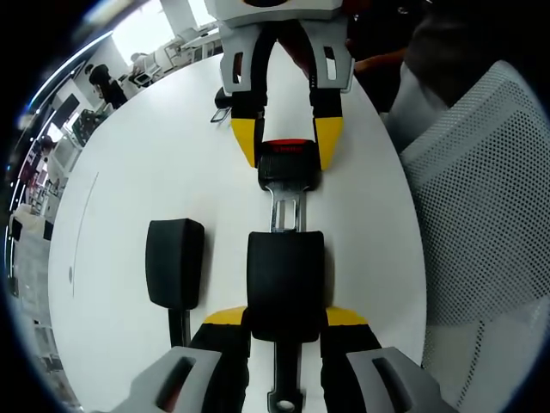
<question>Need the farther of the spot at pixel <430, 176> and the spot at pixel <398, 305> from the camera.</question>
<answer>spot at pixel <430, 176></answer>
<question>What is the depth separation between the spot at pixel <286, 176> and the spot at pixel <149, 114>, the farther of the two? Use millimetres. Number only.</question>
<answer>140</answer>
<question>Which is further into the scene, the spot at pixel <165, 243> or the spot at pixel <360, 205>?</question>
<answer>spot at pixel <360, 205></answer>
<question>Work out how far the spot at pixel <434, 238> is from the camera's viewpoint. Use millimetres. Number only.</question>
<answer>136</answer>
